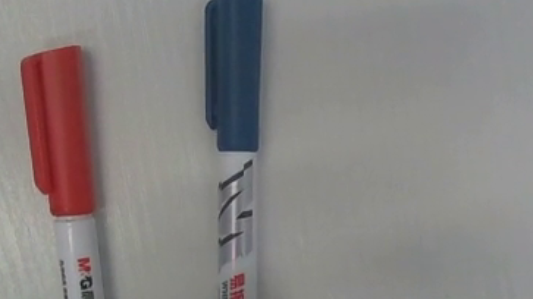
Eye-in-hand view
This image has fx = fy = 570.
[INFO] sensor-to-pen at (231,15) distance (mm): 141
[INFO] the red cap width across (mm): 13
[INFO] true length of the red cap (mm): 39
